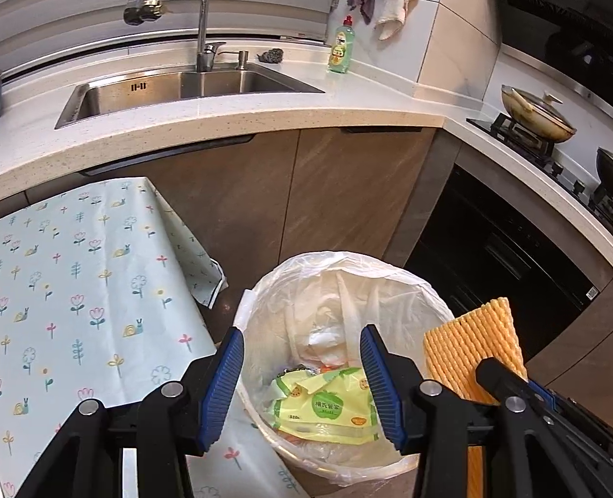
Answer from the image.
Check which of the white bin at (435,307) and the floral cloth at (71,279) is farther from the camera.
The white bin
How far away does the spot at (371,260) sit from the point where this was shot (centimetres)? Roughly is fine.
35 centimetres
How much farther than the spot at (132,176) is the dark oven at (492,255) from the camera (centimetres)? Roughly is fine.
39 centimetres
Depth reading at the sink at (183,90) (centimetres)? Roughly is fine.
75 centimetres
Give the depth of the green soap bottle at (339,48) relative to the camera. (Unit: centimetres) Roughly is fine.
85 centimetres
Does the spot at (151,260) appear deeper in the image than the spot at (407,321)? True or false?
False
